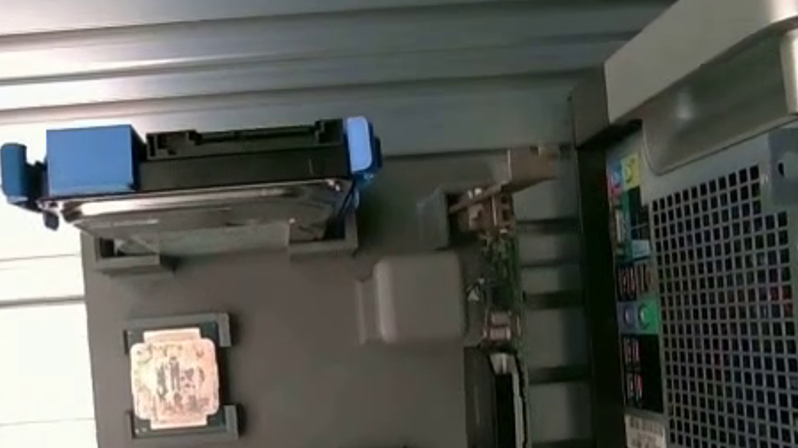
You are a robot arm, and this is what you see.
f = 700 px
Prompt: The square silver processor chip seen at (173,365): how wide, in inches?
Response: ~1.7 inches

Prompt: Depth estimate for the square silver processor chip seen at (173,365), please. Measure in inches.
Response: ~13.8 inches

